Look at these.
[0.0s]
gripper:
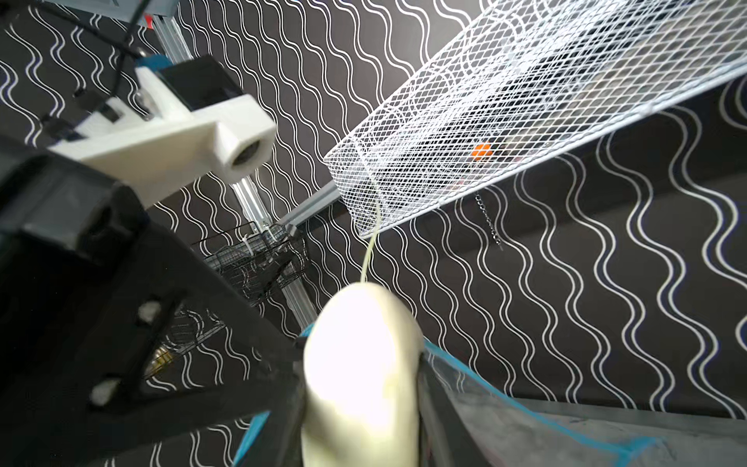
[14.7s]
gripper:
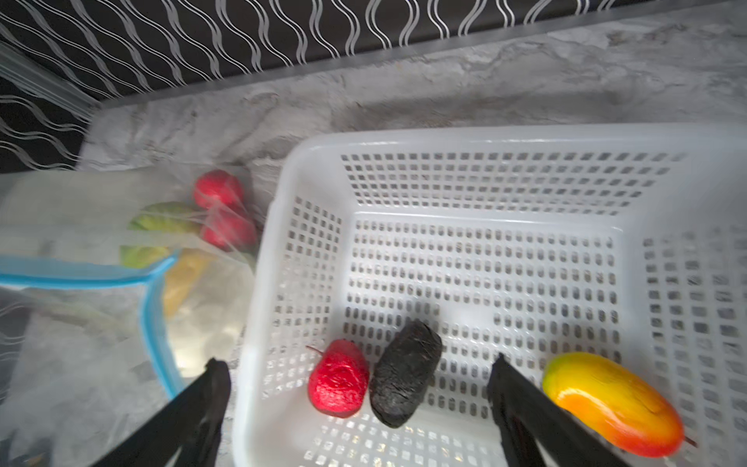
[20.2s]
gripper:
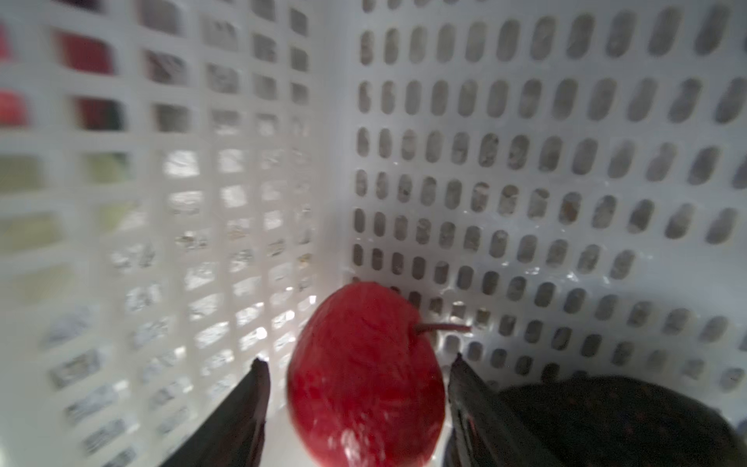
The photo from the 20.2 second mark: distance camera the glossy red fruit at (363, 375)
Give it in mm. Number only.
84

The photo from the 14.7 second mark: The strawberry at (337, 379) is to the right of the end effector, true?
Nope

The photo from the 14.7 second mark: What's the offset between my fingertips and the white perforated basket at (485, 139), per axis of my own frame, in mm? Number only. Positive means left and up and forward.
[-96, +54, +138]

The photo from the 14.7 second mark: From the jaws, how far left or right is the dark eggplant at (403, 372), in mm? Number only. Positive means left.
-40

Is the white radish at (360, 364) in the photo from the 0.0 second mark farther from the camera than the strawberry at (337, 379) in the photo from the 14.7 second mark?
Nope

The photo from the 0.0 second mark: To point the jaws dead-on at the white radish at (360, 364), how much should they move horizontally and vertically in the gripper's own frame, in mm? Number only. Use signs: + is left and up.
[-1, +19]

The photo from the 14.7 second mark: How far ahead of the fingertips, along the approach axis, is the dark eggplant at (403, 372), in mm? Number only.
86

